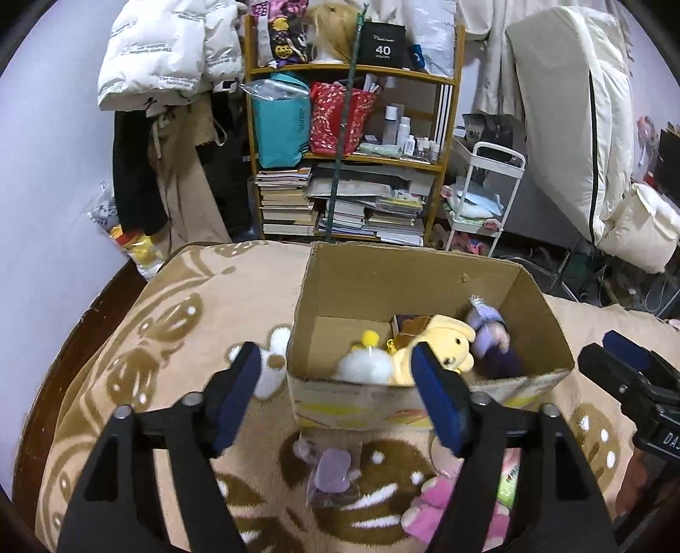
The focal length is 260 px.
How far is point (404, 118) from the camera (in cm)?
82.2
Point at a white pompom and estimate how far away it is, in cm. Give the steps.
Location: (365, 368)
Edge pixels: (338, 364), (393, 366)
Apparent span = sqrt((393 - 338)**2 + (366 - 364)**2) = 55 px
Real span ~ 4.9 cm
Depth = focal length * real span / apparent span = 260 * 4.9 / 55 = 23.2 cm
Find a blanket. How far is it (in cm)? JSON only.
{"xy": [148, 362], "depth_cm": 25.6}
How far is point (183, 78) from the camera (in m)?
0.42
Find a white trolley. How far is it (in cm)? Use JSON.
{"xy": [480, 204], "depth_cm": 76.7}
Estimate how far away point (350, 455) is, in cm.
20.1
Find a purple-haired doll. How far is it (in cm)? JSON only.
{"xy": [488, 335], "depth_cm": 24.3}
